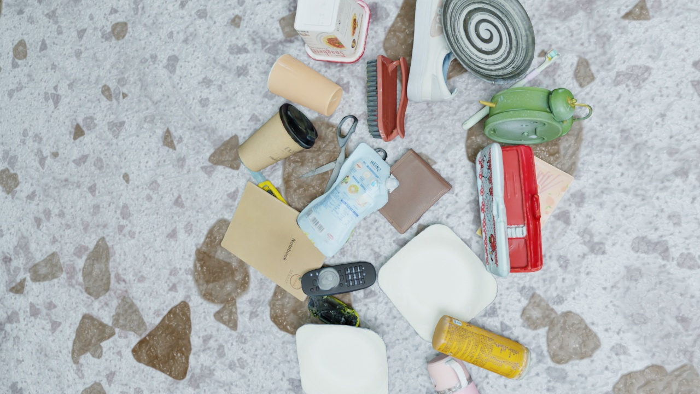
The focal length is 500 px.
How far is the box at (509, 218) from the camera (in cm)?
76.5
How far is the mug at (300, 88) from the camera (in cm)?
92.1
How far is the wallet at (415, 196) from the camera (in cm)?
87.8
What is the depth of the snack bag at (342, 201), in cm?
87.8
